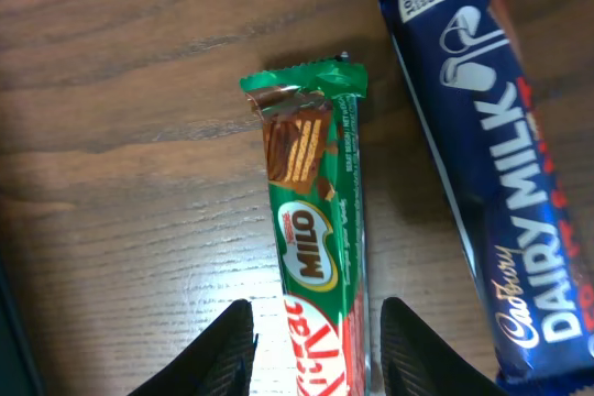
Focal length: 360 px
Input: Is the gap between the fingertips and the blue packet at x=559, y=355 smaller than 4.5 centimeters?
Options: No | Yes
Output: No
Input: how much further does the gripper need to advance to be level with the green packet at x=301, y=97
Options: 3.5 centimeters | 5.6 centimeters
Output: 3.5 centimeters
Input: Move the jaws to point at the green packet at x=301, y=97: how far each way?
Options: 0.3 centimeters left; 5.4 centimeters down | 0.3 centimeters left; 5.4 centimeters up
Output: 0.3 centimeters left; 5.4 centimeters up
